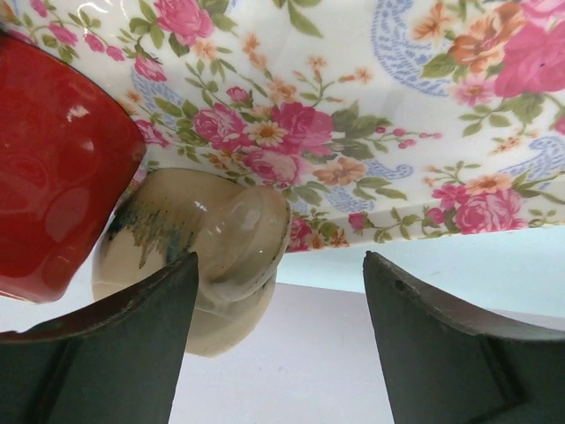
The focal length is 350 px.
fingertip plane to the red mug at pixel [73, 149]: 2.6 centimetres
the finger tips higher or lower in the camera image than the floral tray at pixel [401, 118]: Lower
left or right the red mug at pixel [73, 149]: Left
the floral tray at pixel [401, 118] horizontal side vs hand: Right
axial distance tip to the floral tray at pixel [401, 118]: 2.6 centimetres
